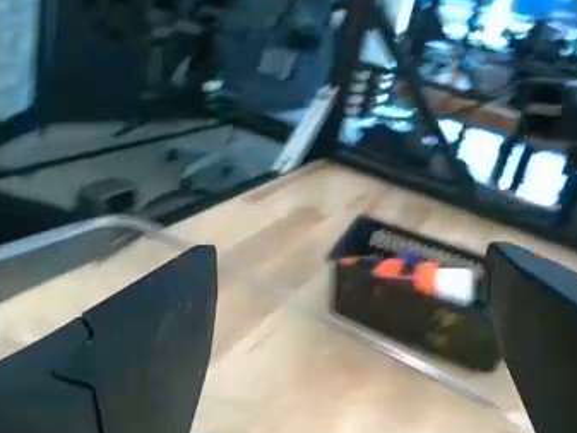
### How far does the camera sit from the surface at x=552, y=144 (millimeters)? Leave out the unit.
574

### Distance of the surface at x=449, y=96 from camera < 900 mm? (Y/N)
N

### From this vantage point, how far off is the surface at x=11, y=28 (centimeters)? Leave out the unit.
249.1

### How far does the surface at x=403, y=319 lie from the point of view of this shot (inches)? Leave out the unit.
16.5

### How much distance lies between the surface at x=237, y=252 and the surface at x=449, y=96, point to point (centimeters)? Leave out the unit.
141.9

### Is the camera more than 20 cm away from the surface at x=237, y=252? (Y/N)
Y

